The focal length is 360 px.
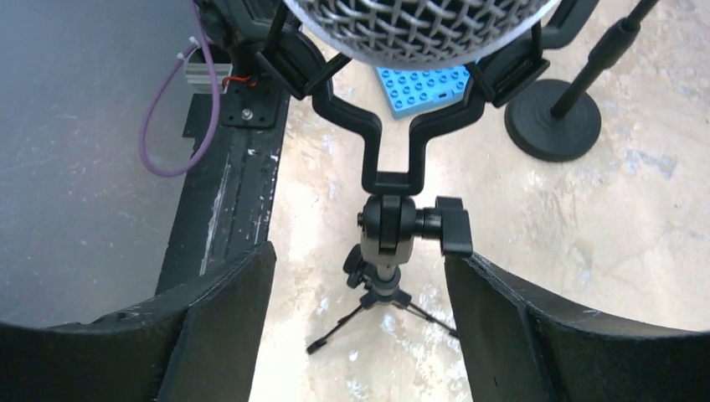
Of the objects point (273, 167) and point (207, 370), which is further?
point (273, 167)

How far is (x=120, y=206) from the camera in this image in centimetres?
42.8

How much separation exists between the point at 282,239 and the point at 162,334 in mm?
350

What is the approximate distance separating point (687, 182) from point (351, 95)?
0.407 m

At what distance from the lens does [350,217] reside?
41.8 centimetres

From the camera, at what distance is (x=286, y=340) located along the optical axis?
0.377 m

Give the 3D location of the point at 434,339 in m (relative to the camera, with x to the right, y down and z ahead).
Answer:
(0.074, 0.136, 0.369)

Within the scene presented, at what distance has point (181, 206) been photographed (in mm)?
425

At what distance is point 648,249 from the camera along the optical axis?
38.6cm

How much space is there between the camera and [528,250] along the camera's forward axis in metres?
0.393

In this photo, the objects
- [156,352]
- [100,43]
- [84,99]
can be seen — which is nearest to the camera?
[156,352]

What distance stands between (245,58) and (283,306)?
300 millimetres

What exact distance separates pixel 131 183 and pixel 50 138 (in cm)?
14.1

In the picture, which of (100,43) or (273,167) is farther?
(100,43)

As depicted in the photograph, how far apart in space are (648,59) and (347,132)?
0.403 metres

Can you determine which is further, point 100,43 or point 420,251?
point 100,43

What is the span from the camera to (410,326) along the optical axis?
37.5 cm

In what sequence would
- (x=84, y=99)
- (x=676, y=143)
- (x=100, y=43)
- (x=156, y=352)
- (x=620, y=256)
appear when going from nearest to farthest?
1. (x=156, y=352)
2. (x=620, y=256)
3. (x=676, y=143)
4. (x=84, y=99)
5. (x=100, y=43)

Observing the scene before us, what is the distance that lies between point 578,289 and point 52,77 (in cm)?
71.8

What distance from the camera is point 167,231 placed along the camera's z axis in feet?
1.362

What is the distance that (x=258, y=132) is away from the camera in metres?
0.457

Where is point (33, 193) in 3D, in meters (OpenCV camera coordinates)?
(-0.401, -0.015, 0.439)

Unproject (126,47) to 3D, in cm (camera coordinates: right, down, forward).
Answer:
(-33.5, -22.5, 51.0)
